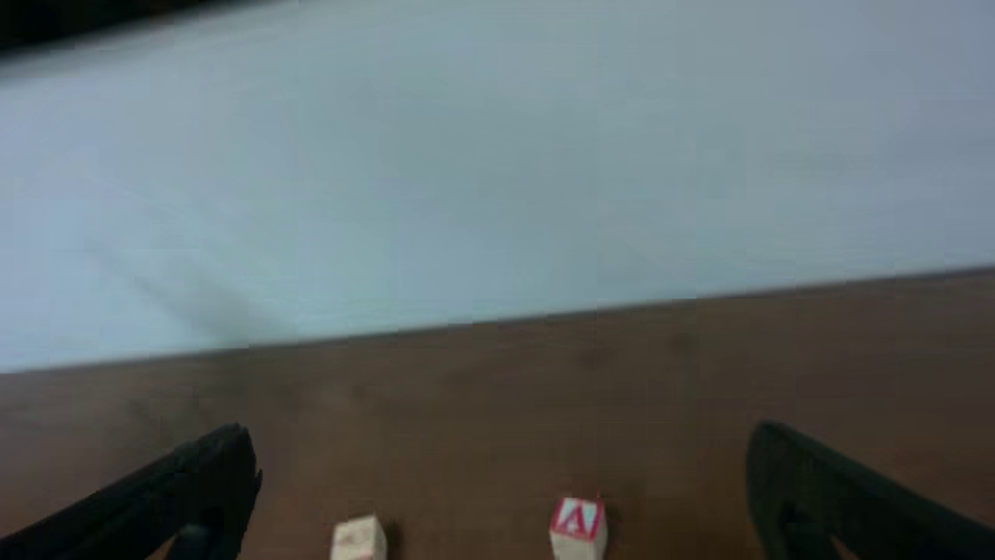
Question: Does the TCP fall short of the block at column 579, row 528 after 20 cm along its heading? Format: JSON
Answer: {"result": false}

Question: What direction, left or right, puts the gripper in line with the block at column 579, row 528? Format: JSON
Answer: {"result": "right"}

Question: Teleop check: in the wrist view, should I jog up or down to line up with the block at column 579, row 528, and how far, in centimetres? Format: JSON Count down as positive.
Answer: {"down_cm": 19.7}

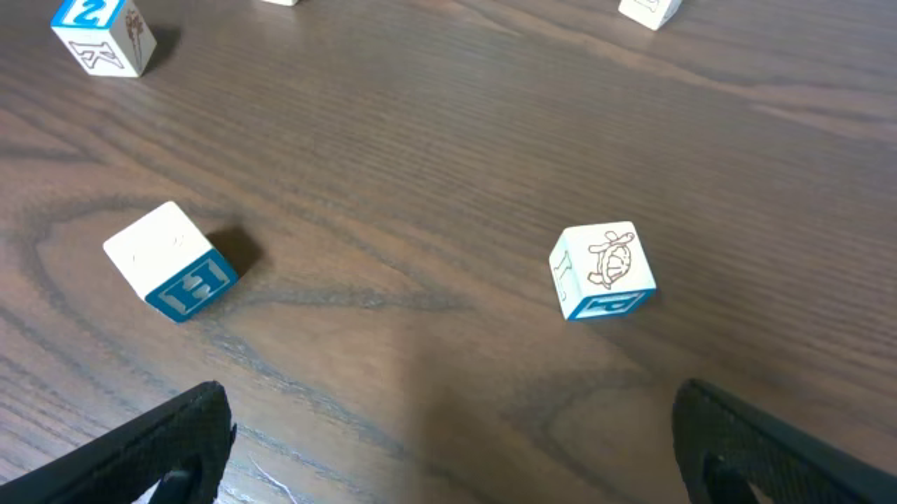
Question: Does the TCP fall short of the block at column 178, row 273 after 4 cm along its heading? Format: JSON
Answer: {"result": true}

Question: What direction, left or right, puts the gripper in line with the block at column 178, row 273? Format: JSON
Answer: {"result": "left"}

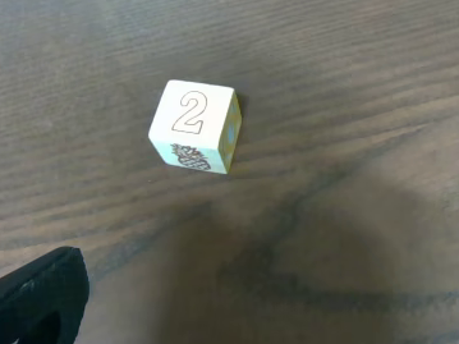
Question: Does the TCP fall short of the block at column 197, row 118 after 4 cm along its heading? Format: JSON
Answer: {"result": true}

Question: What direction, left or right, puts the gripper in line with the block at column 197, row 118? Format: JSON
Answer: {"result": "left"}

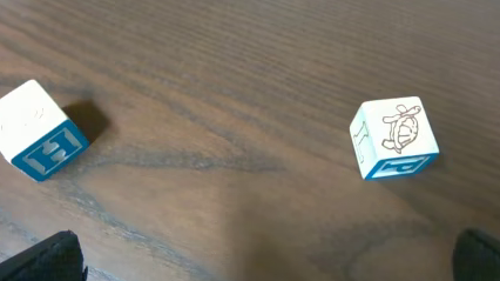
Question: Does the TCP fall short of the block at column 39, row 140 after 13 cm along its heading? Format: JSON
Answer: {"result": false}

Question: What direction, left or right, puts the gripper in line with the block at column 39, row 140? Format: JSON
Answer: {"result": "left"}

